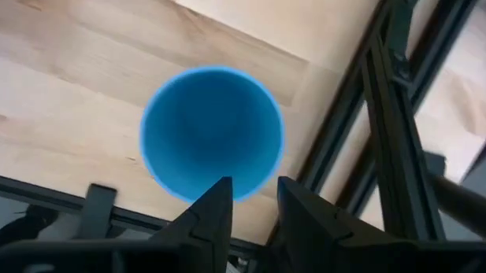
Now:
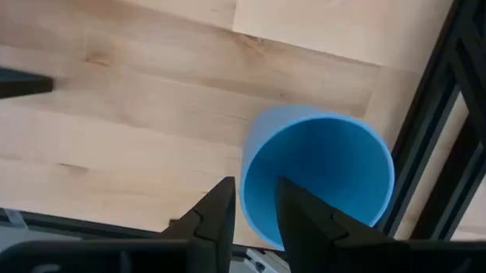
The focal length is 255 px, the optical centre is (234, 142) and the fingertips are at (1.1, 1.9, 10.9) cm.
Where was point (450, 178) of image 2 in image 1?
[357, 174]
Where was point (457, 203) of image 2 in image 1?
[362, 192]
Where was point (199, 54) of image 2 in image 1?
[140, 18]
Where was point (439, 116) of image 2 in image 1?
[349, 116]
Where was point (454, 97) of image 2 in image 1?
[361, 102]
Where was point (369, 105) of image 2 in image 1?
[294, 95]
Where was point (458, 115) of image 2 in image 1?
[365, 120]
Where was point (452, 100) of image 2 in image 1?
[359, 104]
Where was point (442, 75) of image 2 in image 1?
[354, 79]
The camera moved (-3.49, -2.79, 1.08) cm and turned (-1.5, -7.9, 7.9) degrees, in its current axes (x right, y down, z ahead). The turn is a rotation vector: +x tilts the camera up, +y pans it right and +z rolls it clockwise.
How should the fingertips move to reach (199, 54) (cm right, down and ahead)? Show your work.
Same point in image 1: (140, 18)
Lens distortion: small
Without the rotation = (140, 18) rotated by (1.5, 7.9, -7.9) degrees = (161, 27)
Parallax in x = 161 - 199 = -38 px
Pixels from centre = 161 - 234 = -73 px
Depth = (focal length * move right - pixels from centre * move ahead) / parallax = (255 * (-3.49) - (-73) * 1.08) / (-38) = (-889.95 - (-78.84)) / (-38) = -811.11 / (-38) = 21.3 cm
Right of the camera = (x - centre x) * depth / focal length = (199 - 234) * 21.3 / 255 = -2.9 cm
Down from the camera = (y - centre y) * depth / focal length = (54 - 142) * 21.3 / 255 = -7.4 cm
From the fingertips = (right, down, depth) - fingertips = (-2.9, -7.4, 21.3) - (1.1, 1.9, 10.9) = (-4.0, -9.3, 10.4) cm
Is that point where the fingertips would close? no
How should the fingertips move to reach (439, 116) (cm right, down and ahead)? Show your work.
Same point in image 1: (349, 116)
Lens distortion: small
Without the rotation = (349, 116) rotated by (1.5, 7.9, -7.9) degrees = (389, 88)
Parallax in x = 389 - 439 = -50 px
Pixels from centre = 389 - 234 = 155 px
Depth = (focal length * move right - pixels from centre * move ahead) / parallax = (255 * (-3.49) - 155 * 1.08) / (-50) = (-889.95 - 167.4) / (-50) = -1057.35 / (-50) = 21.1 cm
Right of the camera ≈ 17.3 cm
Down from the camera ≈ -2.2 cm
From the fingertips = (right, down, depth) - fingertips = (17.3, -2.2, 21.1) - (1.1, 1.9, 10.9) = (16.2, -4.1, 10.2) cm
Is that point where the fingertips would close? no
